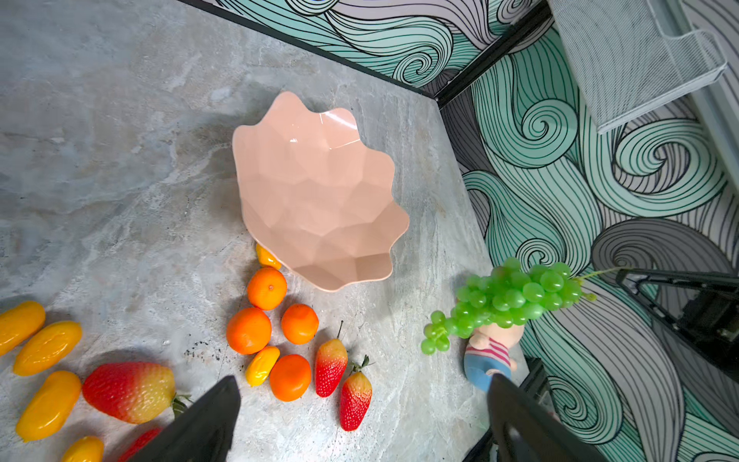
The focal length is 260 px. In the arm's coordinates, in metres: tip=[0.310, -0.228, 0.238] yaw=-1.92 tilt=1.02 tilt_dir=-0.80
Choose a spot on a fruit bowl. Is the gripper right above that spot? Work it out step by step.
Fruit bowl: pixel (321, 214)
Spot straight below the gripper: (230, 369)
Gap right in the picture ~ 0.088 m
Gap up in the picture ~ 0.191 m
Picture right, in the arm's axes = (cos(yaw), sin(yaw)) = (cos(-1.92), sin(-1.92)) = (-0.342, -0.940)
Picture up, in the arm's axes = (-sin(yaw), cos(yaw)) = (0.940, -0.342)
Move = gap right * picture right + gap up * picture up = 0.088 * (-0.342, -0.940) + 0.191 * (0.940, -0.342) = (0.149, -0.148) m
Target = tip + move = (0.310, -0.228) + (0.149, -0.148) = (0.459, -0.376) m
Length of the move = sqrt(0.149**2 + (-0.148)**2) = 0.210 m
Lined up (within 0.02 m)? 0.210 >= 0.02, so no
